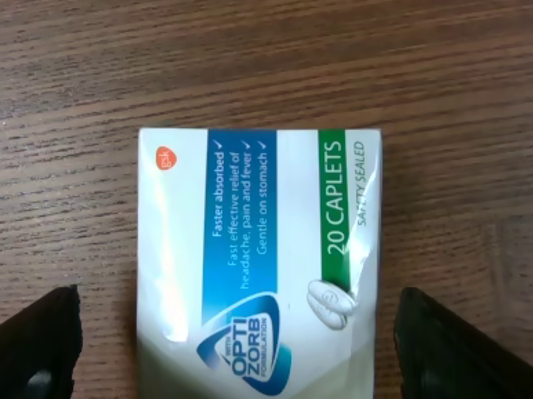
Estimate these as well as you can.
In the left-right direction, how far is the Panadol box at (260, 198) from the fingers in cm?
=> Right 0.5 cm.
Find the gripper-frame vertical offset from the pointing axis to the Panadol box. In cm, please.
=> Up 2.5 cm.
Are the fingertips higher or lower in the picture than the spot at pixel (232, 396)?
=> Higher.
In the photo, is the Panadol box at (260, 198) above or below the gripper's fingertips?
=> Above.
